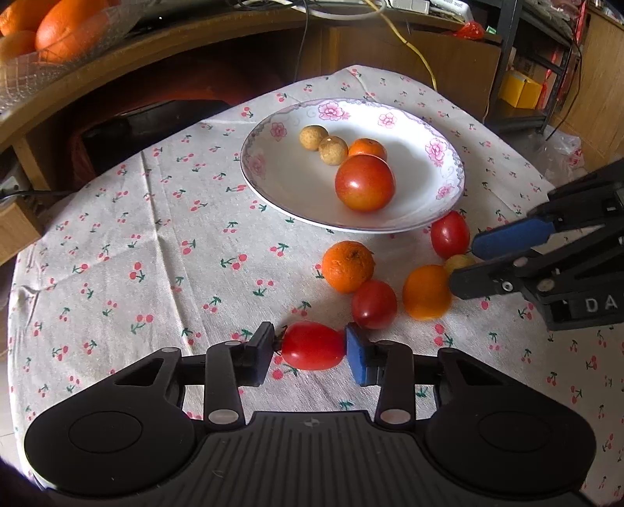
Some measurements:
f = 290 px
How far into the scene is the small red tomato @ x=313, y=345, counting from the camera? approx. 13.7 centimeters
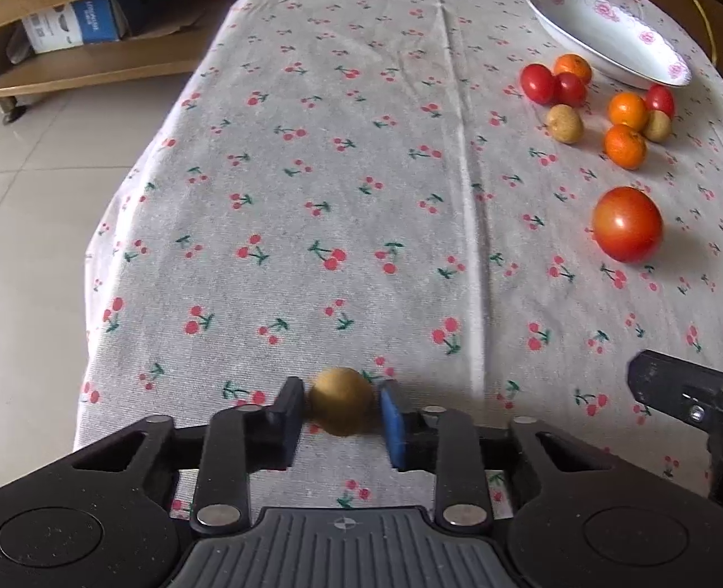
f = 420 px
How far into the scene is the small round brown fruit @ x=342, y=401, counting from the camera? approx. 14.2 centimeters
